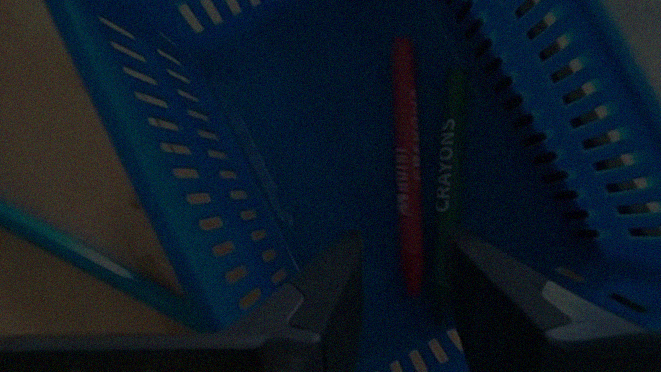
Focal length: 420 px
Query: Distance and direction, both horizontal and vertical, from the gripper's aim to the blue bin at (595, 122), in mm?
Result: 49 mm to the right, 30 mm up
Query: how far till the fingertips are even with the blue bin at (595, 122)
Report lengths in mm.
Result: about 13 mm
